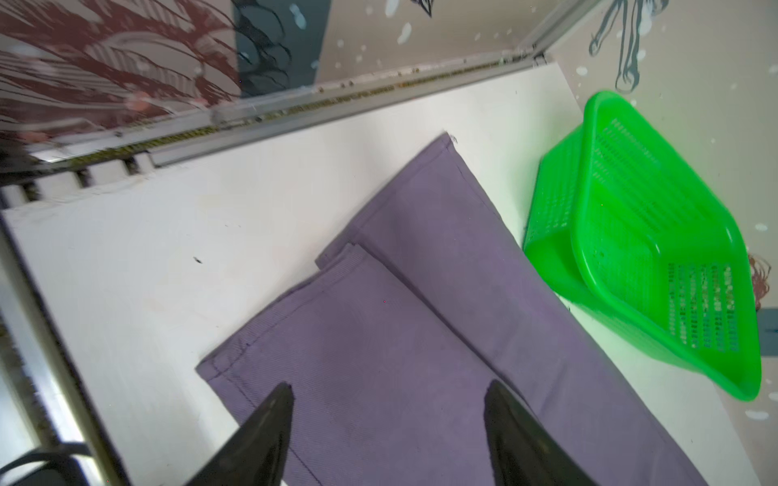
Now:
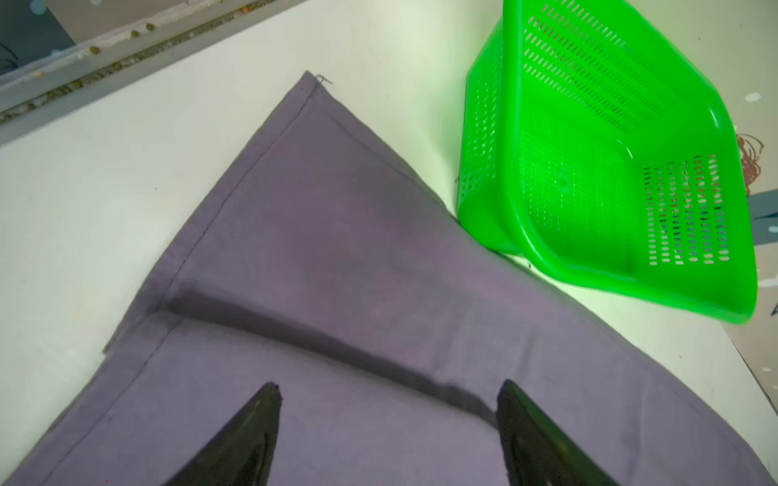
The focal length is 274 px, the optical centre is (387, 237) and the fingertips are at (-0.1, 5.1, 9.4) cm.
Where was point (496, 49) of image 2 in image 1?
[571, 147]
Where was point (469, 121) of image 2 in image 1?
[543, 190]
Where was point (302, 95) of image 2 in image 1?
[442, 145]
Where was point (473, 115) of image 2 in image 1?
[548, 186]
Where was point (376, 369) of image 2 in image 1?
[456, 338]
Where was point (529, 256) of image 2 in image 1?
[587, 290]
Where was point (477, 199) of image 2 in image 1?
[547, 241]
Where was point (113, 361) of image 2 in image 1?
[339, 261]
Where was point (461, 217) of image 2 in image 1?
[528, 253]
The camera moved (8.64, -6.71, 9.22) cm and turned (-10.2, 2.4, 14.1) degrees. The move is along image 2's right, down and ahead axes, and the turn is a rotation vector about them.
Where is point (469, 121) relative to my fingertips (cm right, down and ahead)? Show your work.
In image 1: (543, 190)
Lens distortion: small
Without the rotation = (543, 190) rotated by (10.2, -2.4, -14.1) degrees = (514, 102)
Disparity in x = 514 - 469 = 45 px
Pixels from centre = 514 - 387 = 127 px
Depth = (focal length · move right - pixels from centre · move ahead) / disparity = (274 · 8.64 - 127 · 9.22) / 45 = (2367.36 - 1170.94) / 45 = 1196.42 / 45 = 26.6 cm
Right of the camera ≈ 8.0 cm
Down from the camera ≈ -10.6 cm
From the fingertips = (right, down, depth) - fingertips = (8.0, -10.6, 26.6) - (-0.1, 5.1, 9.4) = (8.1, -15.7, 17.2) cm
Between the fingers? no
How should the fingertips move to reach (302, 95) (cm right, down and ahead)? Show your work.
In image 1: (442, 145)
Lens distortion: small
Without the rotation = (442, 145) rotated by (10.2, -2.4, -14.1) degrees = (402, 77)
Disparity in x = 402 - 302 = 100 px
Pixels from centre = 402 - 387 = 15 px
Depth = (focal length · move right - pixels from centre · move ahead) / disparity = (274 · 8.64 - 15 · 9.22) / 100 = (2367.36 - 138.3) / 100 = 2229.06 / 100 = 22.3 cm
Right of the camera ≈ -6.9 cm
Down from the camera ≈ -10.9 cm
From the fingertips = (right, down, depth) - fingertips = (-6.9, -10.9, 22.3) - (-0.1, 5.1, 9.4) = (-6.8, -16.0, 12.9) cm
Between the fingers? no
